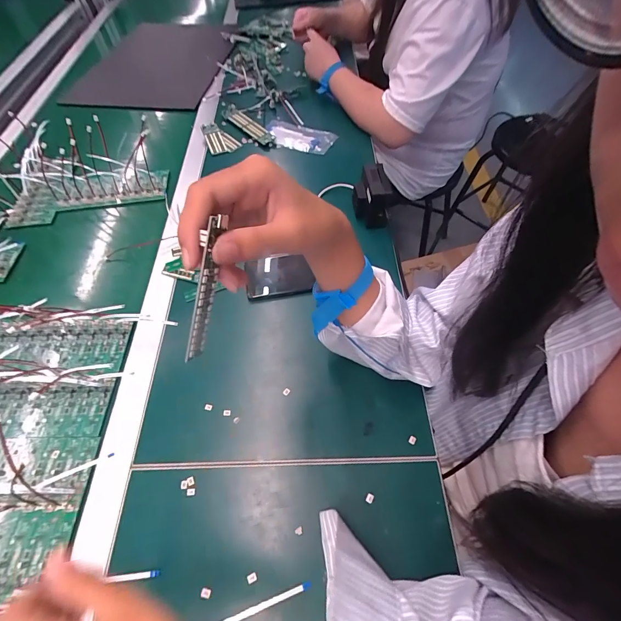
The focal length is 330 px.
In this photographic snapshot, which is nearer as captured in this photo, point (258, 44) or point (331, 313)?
point (331, 313)

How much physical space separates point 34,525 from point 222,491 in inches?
7.69

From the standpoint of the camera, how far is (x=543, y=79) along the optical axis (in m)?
0.976

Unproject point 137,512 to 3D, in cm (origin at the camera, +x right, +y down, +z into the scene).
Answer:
(-18.1, 21.2, 35.2)

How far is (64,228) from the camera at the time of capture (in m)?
0.617

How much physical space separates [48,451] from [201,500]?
0.192 metres

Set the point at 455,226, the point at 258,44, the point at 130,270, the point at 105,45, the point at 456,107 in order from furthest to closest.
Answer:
the point at 455,226
the point at 105,45
the point at 258,44
the point at 456,107
the point at 130,270

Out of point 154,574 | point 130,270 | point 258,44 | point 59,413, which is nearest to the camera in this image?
point 154,574

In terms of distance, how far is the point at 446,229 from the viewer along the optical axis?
138.9 centimetres

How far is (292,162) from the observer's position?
67.6 centimetres

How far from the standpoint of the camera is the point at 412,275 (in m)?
0.976

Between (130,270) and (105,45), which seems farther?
(105,45)

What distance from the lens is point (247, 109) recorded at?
728 mm

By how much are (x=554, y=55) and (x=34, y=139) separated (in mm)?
1270

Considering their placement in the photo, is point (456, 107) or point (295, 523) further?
point (456, 107)

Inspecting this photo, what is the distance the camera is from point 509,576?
0.657 feet

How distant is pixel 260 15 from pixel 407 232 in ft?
2.779

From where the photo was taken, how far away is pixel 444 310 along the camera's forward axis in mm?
328

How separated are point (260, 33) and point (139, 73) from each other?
1.317ft

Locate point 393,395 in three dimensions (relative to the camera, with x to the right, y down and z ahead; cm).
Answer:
(10.3, 10.7, 41.9)

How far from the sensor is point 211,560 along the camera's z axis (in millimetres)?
338

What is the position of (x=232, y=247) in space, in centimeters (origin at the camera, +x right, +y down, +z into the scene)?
(-4.3, -3.5, 18.3)

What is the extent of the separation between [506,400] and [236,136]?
26.20 inches
